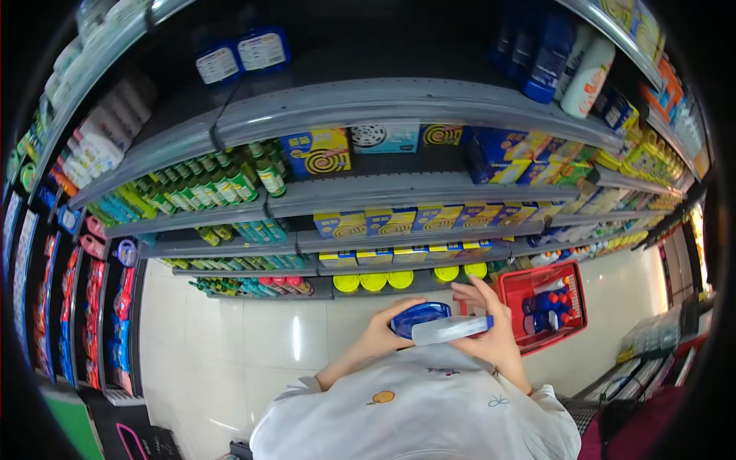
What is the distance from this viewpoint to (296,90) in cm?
30.5

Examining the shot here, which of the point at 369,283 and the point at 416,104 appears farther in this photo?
the point at 369,283

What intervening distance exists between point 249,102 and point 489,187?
53.9cm

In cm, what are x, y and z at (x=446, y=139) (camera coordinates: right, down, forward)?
(21.2, -22.8, 52.8)

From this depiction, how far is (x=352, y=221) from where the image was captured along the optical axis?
638mm

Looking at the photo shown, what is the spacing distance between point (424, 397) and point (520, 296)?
914mm

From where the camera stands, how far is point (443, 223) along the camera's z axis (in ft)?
2.185

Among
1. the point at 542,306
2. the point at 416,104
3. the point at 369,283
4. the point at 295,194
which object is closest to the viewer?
the point at 416,104

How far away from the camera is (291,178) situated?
20.50 inches

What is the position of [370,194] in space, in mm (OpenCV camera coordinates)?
(20, -82, 529)

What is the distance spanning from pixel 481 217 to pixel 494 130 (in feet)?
1.163

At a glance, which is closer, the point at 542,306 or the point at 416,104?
the point at 416,104

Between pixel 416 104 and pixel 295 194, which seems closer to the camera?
pixel 416 104

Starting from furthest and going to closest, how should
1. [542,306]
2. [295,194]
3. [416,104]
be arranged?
[542,306]
[295,194]
[416,104]

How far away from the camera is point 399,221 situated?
25.02 inches

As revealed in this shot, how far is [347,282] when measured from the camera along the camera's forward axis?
118.9 centimetres

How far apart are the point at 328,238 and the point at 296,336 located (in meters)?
3.420

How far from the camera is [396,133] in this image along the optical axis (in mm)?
486

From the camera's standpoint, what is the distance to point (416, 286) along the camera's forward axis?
1.305 m

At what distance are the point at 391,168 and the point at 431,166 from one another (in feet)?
0.319

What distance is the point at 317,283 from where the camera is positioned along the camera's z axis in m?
1.272

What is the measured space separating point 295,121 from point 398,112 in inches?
5.82

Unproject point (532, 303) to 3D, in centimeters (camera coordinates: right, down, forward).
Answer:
(74.5, 32.0, 79.5)
